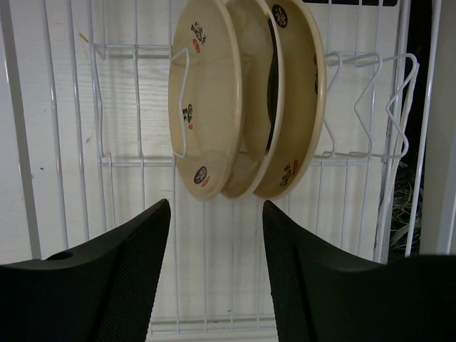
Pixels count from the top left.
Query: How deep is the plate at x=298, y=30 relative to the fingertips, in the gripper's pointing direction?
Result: ~0.099 meters
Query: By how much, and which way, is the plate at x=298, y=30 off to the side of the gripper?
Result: right by 0.049 meters
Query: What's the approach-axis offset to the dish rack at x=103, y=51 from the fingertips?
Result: ~0.187 meters
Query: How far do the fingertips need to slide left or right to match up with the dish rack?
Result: left by 0.119 meters
